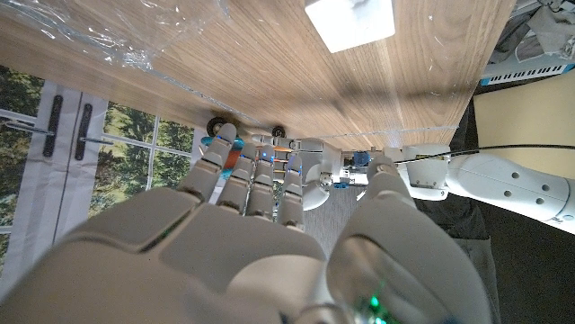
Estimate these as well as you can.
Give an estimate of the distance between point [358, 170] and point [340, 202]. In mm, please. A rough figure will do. approx. 1734 mm
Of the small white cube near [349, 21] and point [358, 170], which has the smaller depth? the small white cube near [349, 21]
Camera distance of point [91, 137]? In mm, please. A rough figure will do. approx. 472 mm
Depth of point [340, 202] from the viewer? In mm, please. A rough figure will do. approx. 2004 mm
